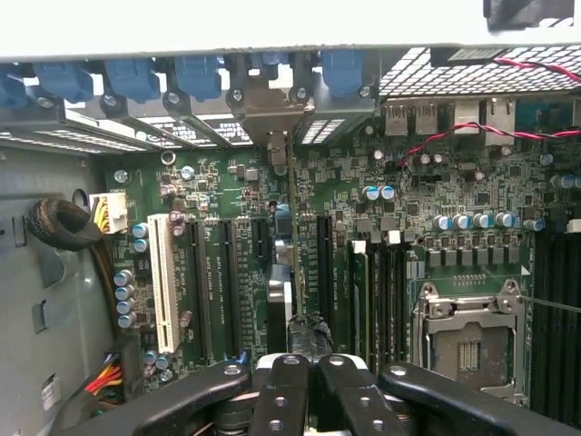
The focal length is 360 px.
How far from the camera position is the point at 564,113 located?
21.7 centimetres

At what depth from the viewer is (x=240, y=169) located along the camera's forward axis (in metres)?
0.22

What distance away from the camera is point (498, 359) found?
0.785ft

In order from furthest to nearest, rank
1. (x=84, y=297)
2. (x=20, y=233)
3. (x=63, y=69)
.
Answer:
(x=84, y=297)
(x=20, y=233)
(x=63, y=69)

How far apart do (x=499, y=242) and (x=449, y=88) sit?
0.374ft

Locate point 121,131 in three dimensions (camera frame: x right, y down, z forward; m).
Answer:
(-0.074, -0.040, 0.155)

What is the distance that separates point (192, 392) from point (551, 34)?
116 millimetres

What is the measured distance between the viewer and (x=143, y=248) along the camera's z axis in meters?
0.22

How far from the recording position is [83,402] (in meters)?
0.18

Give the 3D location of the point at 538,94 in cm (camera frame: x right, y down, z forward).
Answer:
(13.5, -6.9, 19.2)

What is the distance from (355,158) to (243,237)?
8.7cm

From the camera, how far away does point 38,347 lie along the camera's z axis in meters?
0.17

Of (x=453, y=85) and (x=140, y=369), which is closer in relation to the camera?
(x=453, y=85)

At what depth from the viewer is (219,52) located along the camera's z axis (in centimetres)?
7.5

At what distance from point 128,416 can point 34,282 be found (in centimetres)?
12.4

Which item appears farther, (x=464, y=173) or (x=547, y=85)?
(x=464, y=173)

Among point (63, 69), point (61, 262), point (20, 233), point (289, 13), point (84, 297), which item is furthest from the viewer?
point (84, 297)

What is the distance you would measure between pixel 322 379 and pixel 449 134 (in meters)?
0.17

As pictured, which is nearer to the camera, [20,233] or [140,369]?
[20,233]

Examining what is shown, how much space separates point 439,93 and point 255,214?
125 millimetres

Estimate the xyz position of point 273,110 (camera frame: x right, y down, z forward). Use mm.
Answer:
(-5, -36, 116)

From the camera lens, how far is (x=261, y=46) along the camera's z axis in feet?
0.24

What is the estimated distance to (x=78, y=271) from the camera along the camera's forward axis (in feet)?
0.67
